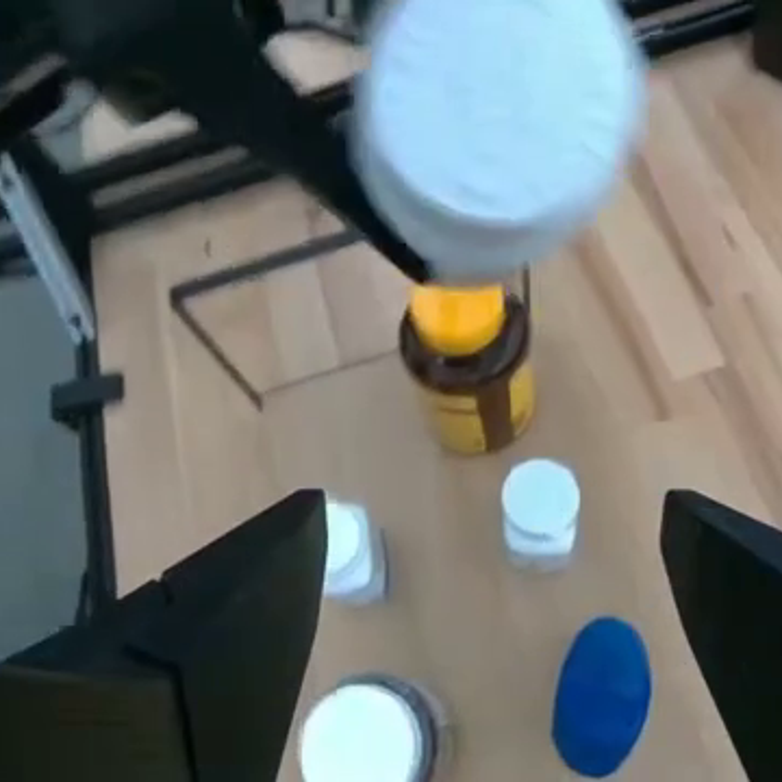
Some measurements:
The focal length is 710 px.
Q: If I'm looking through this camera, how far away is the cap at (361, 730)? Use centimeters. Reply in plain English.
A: 29.8 cm, roughly.
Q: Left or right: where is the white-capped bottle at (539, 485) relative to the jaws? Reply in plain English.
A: It's right for the white-capped bottle at (539, 485).
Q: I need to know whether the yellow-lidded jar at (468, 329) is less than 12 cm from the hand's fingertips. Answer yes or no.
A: no
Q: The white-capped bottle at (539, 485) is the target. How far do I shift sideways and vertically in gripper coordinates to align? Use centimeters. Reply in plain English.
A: Move the gripper 4.2 cm to the right and 11.7 cm down.
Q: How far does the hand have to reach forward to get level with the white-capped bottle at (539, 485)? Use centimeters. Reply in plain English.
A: Roughly 23.1 cm ahead of the tips.
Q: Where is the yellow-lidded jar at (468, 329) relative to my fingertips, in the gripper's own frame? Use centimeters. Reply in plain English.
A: In the end effector's own frame, reaching the yellow-lidded jar at (468, 329) takes a move of 0.4 cm to the right, 3.7 cm down and 24.5 cm forward.
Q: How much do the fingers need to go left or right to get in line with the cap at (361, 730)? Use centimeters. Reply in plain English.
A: Best guess: 4.3 cm to the left.
